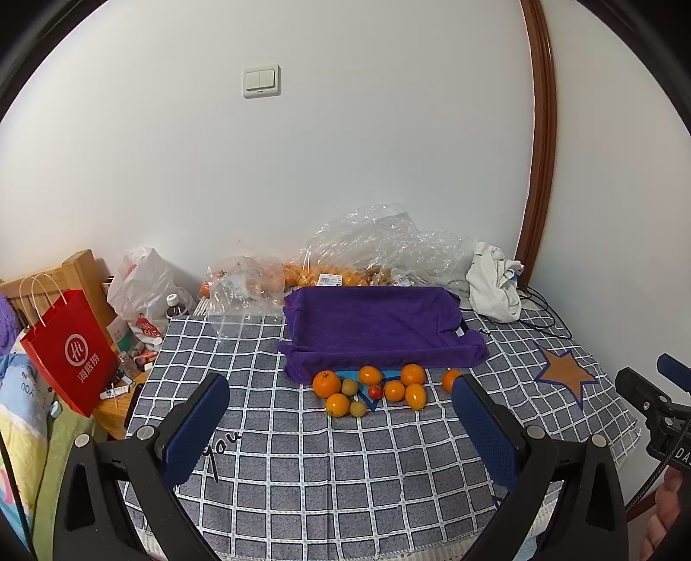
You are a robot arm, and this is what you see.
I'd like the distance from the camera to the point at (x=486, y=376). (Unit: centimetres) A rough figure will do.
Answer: 41
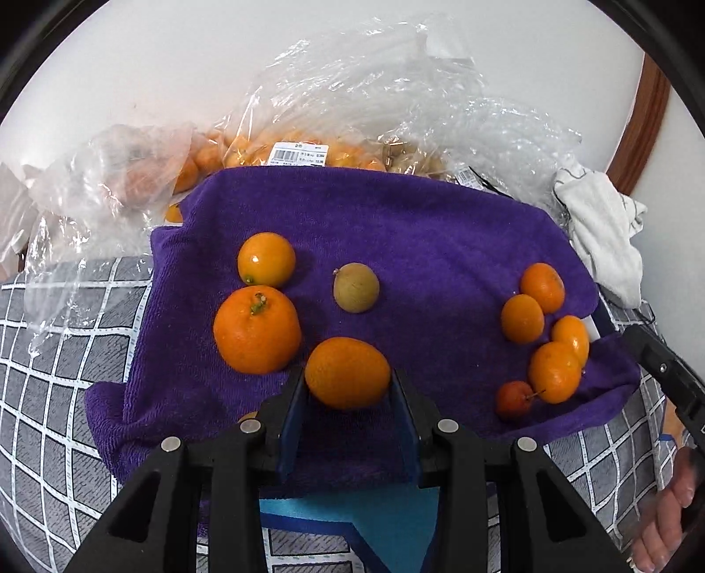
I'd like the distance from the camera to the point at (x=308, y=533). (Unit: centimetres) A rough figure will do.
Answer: 9
